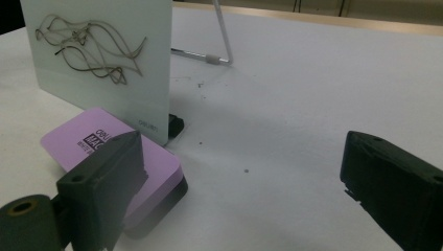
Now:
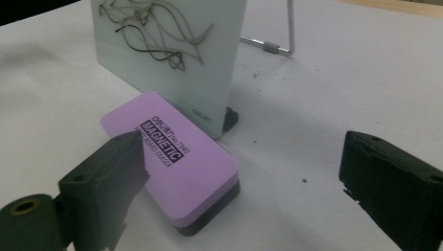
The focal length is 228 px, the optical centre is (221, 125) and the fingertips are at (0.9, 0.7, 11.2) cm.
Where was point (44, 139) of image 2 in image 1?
out of view
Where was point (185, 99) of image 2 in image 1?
[130, 112]
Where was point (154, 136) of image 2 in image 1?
[97, 148]
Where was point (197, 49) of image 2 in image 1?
[136, 62]
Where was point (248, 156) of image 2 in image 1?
[194, 157]
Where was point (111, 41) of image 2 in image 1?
[51, 64]
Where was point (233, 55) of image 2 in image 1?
[167, 64]
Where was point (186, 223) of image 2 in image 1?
[130, 224]
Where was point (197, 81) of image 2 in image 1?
[139, 92]
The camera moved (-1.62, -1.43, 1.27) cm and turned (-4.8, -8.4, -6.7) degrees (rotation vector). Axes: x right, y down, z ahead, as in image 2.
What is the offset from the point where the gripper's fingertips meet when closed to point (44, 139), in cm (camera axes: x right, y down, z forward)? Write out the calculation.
Same point in image 1: out of view, so can't triangulate
Estimated depth ≈ 20.5 cm
Right of the camera ≈ -16.1 cm
Down from the camera ≈ 1.3 cm
Offset = (right, down, depth) - fingertips = (-16.1, 1.3, 20.5) - (0.9, 0.7, 11.2) = (-17.0, 0.6, 9.3) cm
Between the fingers? no
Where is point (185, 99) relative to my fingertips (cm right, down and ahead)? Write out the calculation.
Same point in image 1: (130, 112)
Lens distortion: small
Without the rotation = (130, 112) rotated by (4.8, 8.4, 6.7) degrees = (169, 85)
Parallax in x = 169 - 185 = -16 px
Pixels from centre = 169 - 221 = -52 px
Depth = (focal length * move right - pixels from centre * move ahead) / parallax = (228 * (-1.62) - (-52) * 1.27) / (-16) = (-369.36 - (-66.04)) / (-16) = -303.32 / (-16) = 19.0 cm
Right of the camera = (x - centre x) * depth / focal length = (185 - 221) * 19.0 / 228 = -3.0 cm
Down from the camera = (y - centre y) * depth / focal length = (99 - 125) * 19.0 / 228 = -2.2 cm
Offset = (right, down, depth) - fingertips = (-3.0, -2.2, 19.0) - (0.9, 0.7, 11.2) = (-3.9, -2.9, 7.8) cm
Between the fingers? no
